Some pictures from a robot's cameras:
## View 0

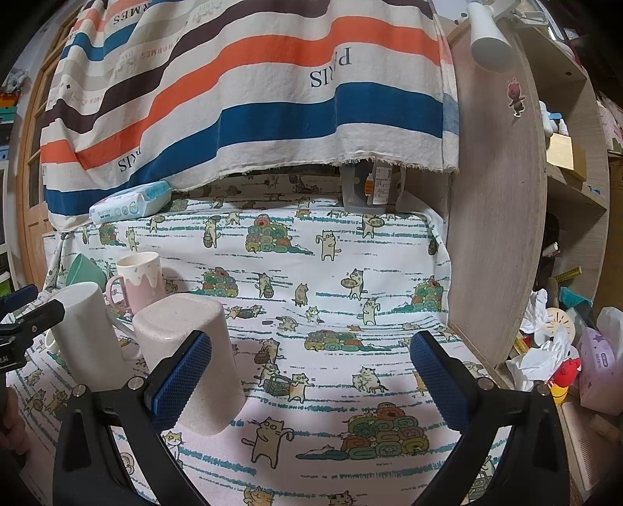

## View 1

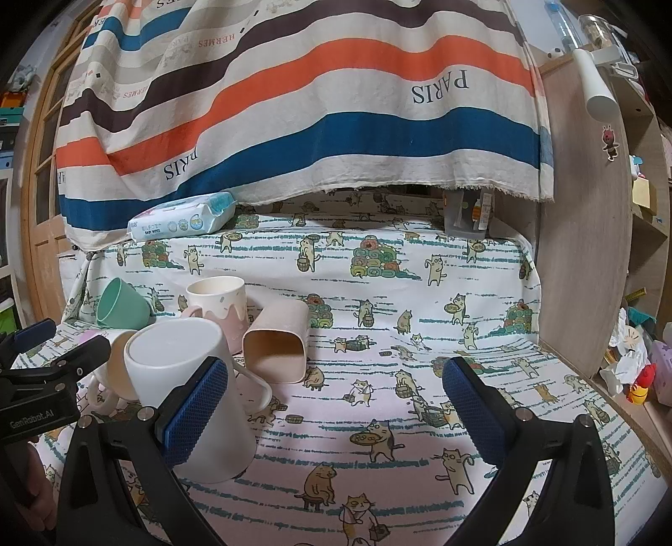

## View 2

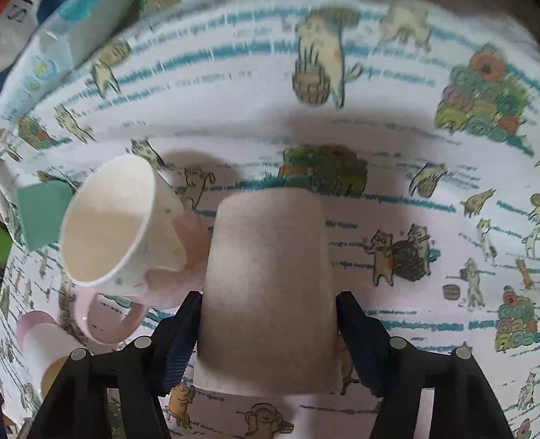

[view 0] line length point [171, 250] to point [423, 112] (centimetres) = 48.0
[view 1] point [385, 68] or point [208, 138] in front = point [385, 68]
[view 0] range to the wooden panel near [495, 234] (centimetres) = 23.8
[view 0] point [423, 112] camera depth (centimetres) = 26.8
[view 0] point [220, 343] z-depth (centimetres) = 16.0
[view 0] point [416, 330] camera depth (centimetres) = 33.6
